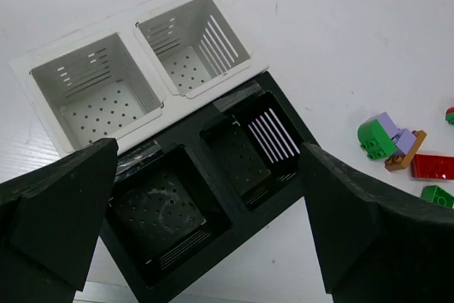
Which would use up more space in a suitcase: the green lego at (376,142) or the white two-compartment box at (194,41)? the white two-compartment box
If a lid made to fit the white two-compartment box at (194,41) were put over the green lego at (376,142), would it be too small? no
In photo terms, if a rope tied to the brown lego at (395,163) is pulled leftwards, does the brown lego at (395,163) move toward the centre or away from the centre? toward the centre
